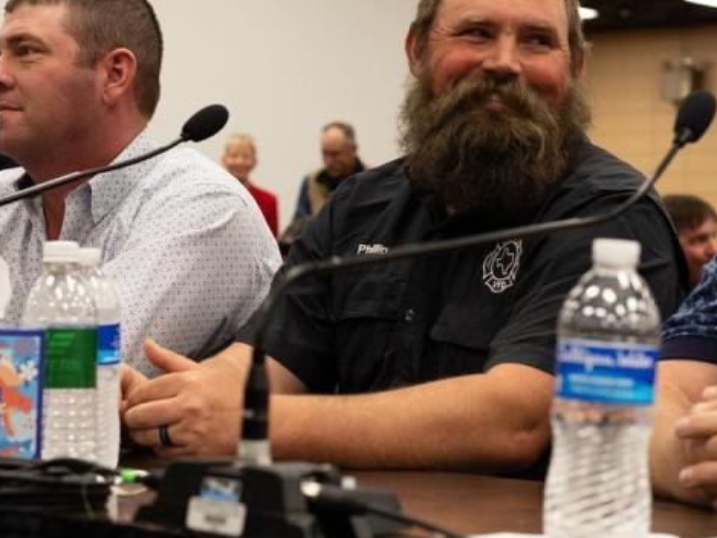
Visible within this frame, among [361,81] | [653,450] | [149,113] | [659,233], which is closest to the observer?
[653,450]

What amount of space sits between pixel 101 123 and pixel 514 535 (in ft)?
5.41

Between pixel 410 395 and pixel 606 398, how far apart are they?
74cm

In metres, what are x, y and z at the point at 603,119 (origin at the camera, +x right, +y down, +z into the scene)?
(2.07, -1.26, 14.70)

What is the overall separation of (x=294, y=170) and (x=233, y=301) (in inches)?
184

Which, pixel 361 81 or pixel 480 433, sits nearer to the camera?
pixel 480 433

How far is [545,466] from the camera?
218 cm

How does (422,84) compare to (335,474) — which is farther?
(422,84)

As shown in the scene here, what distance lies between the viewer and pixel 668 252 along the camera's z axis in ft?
7.57

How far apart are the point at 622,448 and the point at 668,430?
563 millimetres

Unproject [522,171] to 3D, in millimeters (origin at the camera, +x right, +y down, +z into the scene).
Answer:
(219, -130, 2327)

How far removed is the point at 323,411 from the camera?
2015 mm

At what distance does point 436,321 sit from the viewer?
7.61ft

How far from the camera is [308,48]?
23.4 ft

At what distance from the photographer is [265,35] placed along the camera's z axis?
23.5 feet

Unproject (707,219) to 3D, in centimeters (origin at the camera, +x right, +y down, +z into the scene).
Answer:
(112, -16, 557)

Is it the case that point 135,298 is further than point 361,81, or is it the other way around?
point 361,81

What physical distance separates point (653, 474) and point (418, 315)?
0.56 m

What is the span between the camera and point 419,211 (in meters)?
2.51

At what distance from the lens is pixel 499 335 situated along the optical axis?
2.18m

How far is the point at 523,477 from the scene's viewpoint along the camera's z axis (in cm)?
219

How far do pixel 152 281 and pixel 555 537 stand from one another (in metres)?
1.24

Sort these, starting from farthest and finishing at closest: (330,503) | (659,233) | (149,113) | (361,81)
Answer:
(361,81) > (149,113) > (659,233) > (330,503)
